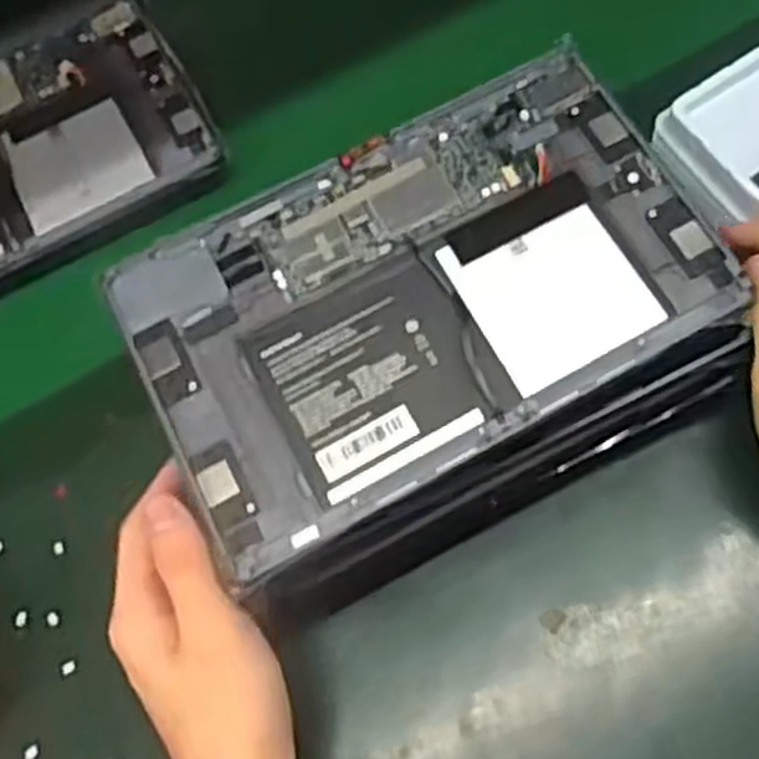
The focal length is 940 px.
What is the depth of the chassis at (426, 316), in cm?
42.6
